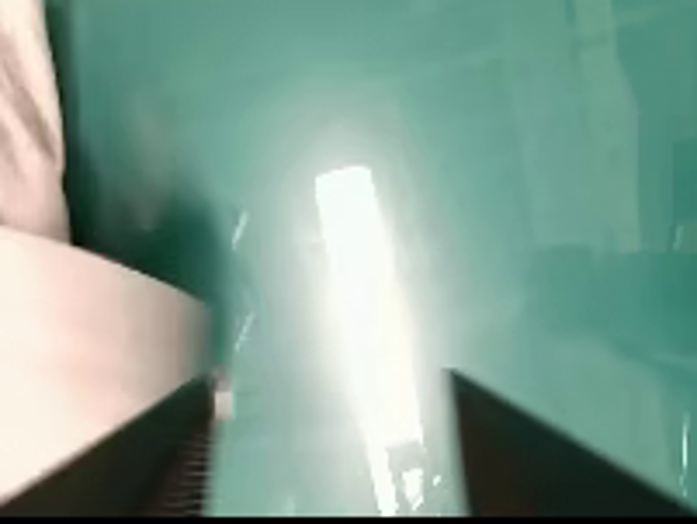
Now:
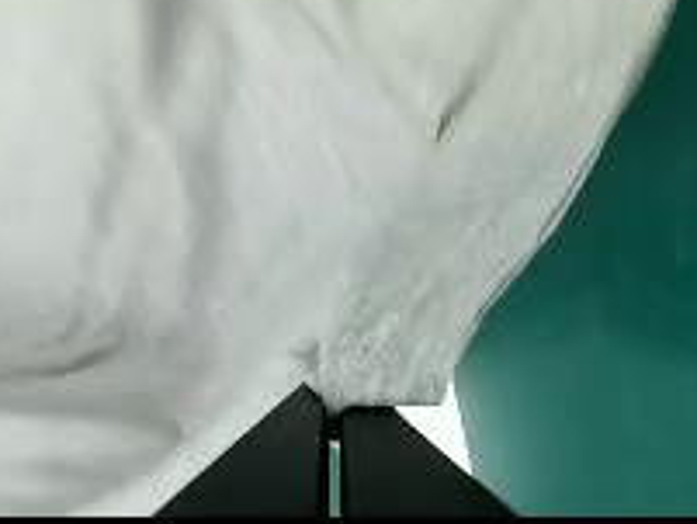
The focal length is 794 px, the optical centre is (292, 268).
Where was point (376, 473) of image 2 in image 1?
on the gripper
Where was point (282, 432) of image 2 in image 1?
on the gripper
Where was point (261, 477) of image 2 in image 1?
on the gripper
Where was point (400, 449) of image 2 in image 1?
on the gripper
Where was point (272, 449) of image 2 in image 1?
on the gripper
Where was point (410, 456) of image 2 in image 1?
on the gripper
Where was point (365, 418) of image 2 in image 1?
on the gripper
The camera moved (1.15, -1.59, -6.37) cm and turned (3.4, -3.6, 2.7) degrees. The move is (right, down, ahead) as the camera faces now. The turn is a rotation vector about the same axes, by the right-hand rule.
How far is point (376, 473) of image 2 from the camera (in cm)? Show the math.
Same point in image 1: it moves with the camera, so can't triangulate
Depth ≈ 11.7 cm
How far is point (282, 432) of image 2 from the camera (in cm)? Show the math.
Same point in image 1: it moves with the camera, so can't triangulate
Depth ≈ 13.2 cm
